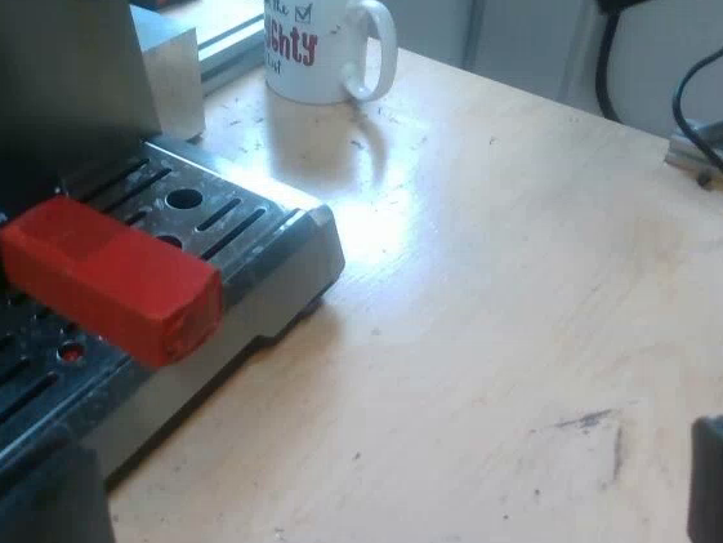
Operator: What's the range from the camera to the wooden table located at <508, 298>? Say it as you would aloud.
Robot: Eighteen inches
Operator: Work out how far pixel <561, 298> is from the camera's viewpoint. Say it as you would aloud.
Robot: Eighteen inches
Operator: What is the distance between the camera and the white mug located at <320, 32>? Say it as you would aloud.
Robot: Twenty-three inches
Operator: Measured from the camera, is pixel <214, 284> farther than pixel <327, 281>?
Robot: No
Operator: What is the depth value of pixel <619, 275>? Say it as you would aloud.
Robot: Nineteen inches
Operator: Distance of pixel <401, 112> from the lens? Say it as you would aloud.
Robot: Twenty-four inches
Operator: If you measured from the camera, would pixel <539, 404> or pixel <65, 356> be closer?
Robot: Pixel <65, 356>
